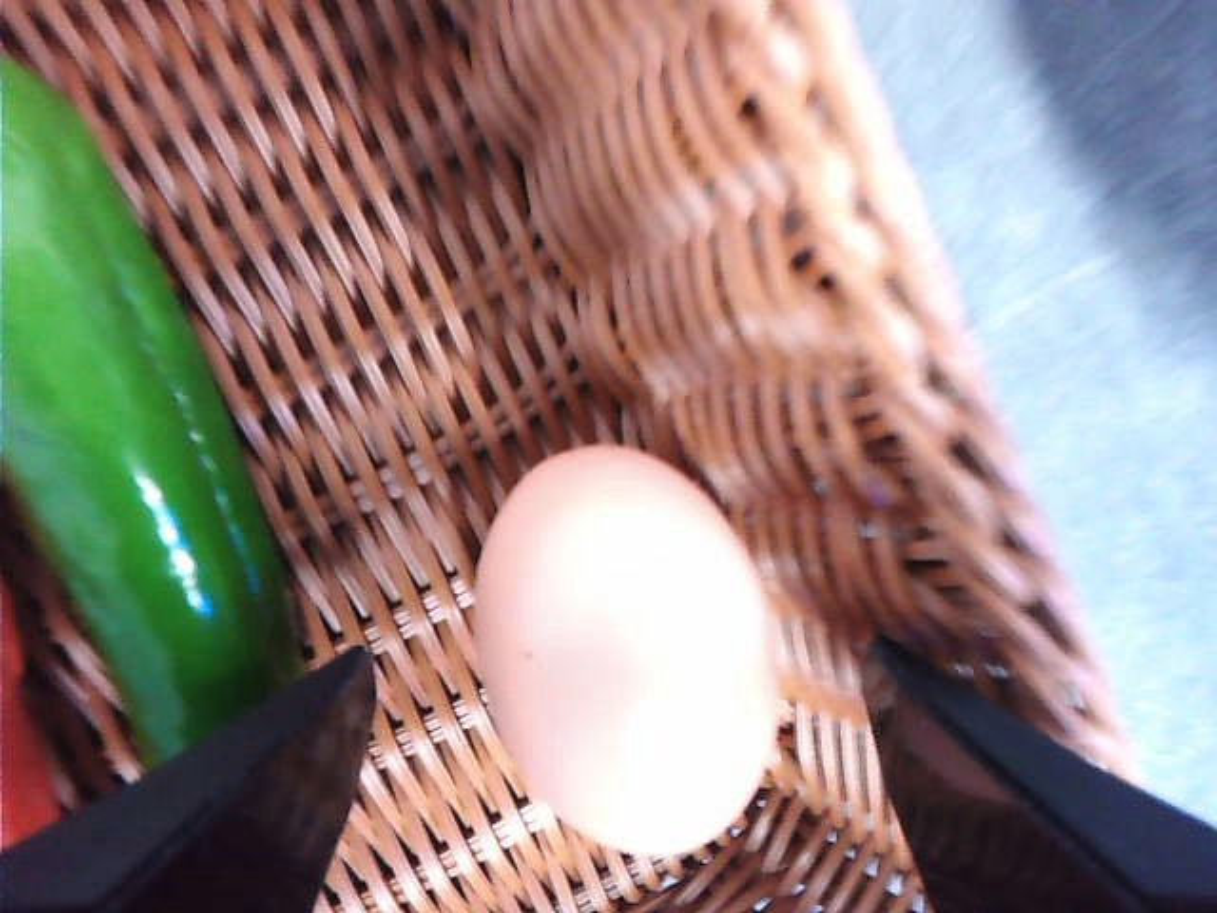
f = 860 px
Measured point to point, the egg at (624, 647) and the green vegetable at (124, 476) are 2.7in apart.
The real width of the egg at (624, 647) is roughly 1.8in.
